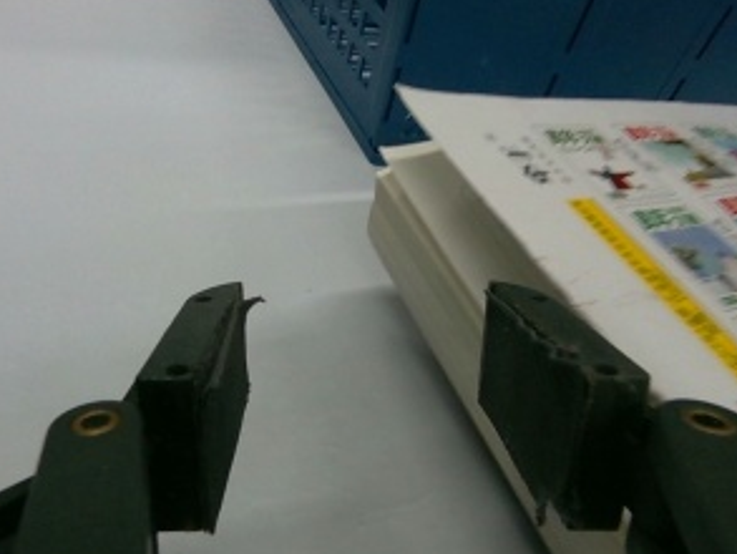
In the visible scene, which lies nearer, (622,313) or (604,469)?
(604,469)

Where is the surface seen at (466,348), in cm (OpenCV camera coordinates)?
(2.5, 1.9, 14.6)

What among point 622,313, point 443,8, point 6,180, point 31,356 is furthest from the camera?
point 443,8

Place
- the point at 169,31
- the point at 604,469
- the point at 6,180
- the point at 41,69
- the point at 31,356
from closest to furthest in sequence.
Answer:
1. the point at 604,469
2. the point at 31,356
3. the point at 6,180
4. the point at 41,69
5. the point at 169,31

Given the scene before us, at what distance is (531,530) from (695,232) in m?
0.09

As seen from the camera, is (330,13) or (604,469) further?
(330,13)

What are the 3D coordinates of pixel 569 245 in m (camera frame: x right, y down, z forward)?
(0.048, -0.007, 0.135)

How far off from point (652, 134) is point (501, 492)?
0.13 m

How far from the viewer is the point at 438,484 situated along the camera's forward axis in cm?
15.1

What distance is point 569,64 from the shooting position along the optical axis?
0.871ft

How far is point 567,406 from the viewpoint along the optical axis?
7.6 centimetres

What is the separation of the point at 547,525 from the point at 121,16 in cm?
36.0

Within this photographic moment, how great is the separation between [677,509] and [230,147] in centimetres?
22.7

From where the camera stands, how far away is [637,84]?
0.29 metres

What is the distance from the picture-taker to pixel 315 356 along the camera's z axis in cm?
17.3

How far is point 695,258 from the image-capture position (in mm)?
144

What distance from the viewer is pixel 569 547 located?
0.11m

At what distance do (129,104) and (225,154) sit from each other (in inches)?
2.36

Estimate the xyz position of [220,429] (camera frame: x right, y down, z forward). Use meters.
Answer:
(-0.021, 0.022, 0.076)

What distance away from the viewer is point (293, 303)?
0.19m

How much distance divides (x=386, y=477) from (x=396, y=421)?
18 mm

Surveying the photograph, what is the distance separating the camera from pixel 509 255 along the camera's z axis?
0.486 ft

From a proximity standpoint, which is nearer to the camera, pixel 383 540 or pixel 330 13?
pixel 383 540
